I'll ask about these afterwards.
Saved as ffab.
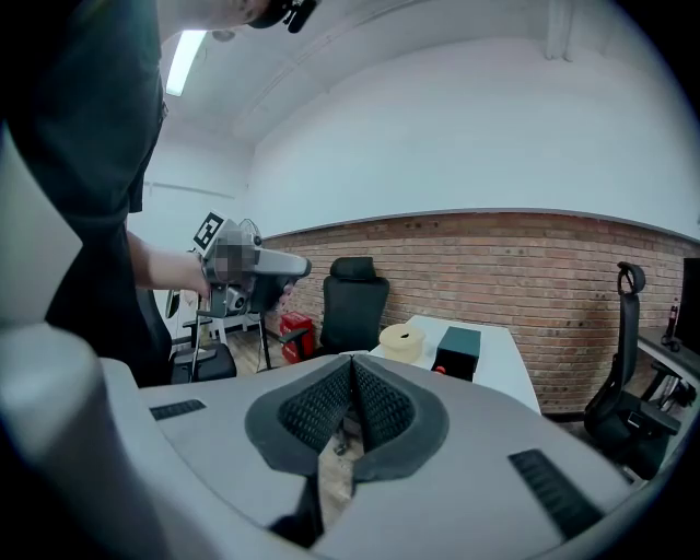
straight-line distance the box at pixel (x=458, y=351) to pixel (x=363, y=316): 28.9 inches
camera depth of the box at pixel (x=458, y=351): 19.7 inches
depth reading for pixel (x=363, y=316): 46.1 inches
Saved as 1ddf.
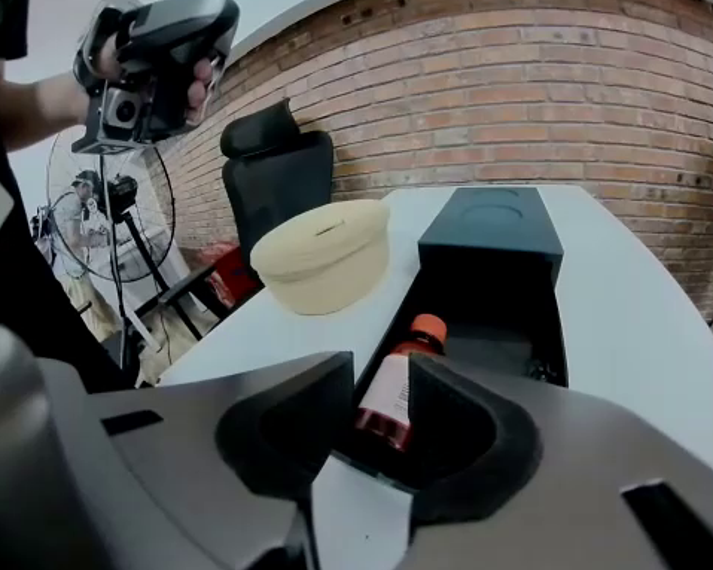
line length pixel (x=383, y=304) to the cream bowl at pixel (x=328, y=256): 3.7 inches
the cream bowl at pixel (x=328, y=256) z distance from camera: 9.8 inches
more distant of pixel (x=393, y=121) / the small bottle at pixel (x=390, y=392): Pixel (x=393, y=121)
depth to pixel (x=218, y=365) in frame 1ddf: 10.1 inches
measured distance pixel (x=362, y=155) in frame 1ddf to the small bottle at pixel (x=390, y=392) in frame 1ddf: 32.0 inches
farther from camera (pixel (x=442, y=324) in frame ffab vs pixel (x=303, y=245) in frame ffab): Pixel (x=303, y=245) in frame ffab
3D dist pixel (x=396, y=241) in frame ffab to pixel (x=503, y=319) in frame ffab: 35.8 inches
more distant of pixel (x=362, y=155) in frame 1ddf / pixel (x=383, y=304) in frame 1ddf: Pixel (x=362, y=155) in frame 1ddf
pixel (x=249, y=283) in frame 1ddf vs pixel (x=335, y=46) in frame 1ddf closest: Pixel (x=335, y=46) in frame 1ddf
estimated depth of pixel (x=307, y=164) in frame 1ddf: 28.4 inches
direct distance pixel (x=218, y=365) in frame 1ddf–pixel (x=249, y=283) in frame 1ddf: 51.1 inches
